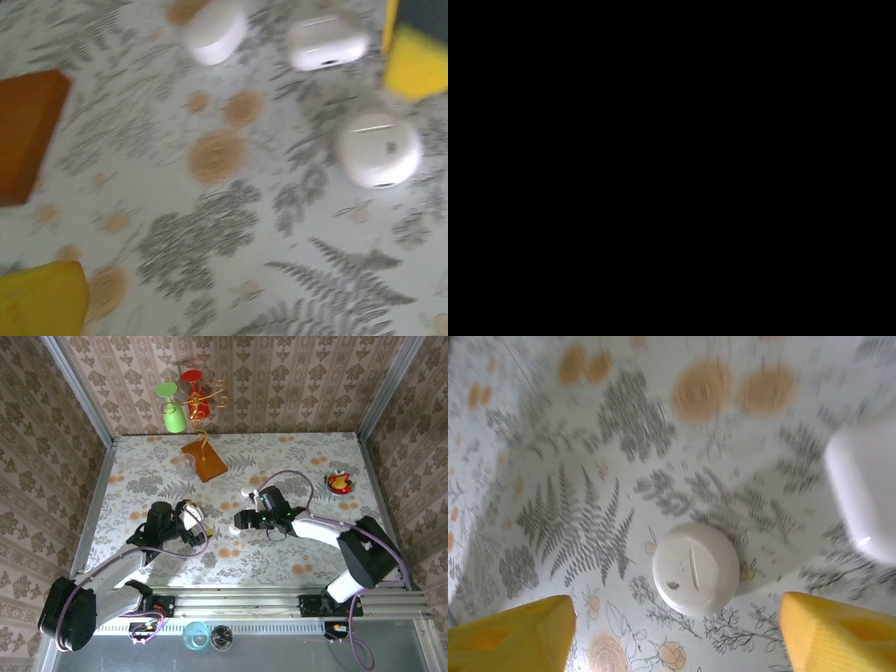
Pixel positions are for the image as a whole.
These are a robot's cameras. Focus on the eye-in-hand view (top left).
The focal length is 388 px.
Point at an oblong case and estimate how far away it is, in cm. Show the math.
Position in the image: (327, 42)
Edges: (288, 49), (367, 32)
Size in pixels = sqrt((367 - 288)^2 + (49 - 32)^2) = 81 px
True size ≈ 5.6 cm
Depth = focal length * true size / size in pixels = 388 * 5.6 / 81 = 26.8 cm
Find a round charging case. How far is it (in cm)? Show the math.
Position in the image: (381, 148)
Edges: (336, 150), (422, 150)
Size in pixels = 422 - 336 = 86 px
True size ≈ 4.8 cm
Depth = focal length * true size / size in pixels = 388 * 4.8 / 86 = 21.7 cm
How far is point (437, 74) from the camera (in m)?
0.143
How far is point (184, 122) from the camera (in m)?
0.289
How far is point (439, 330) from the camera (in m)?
0.180
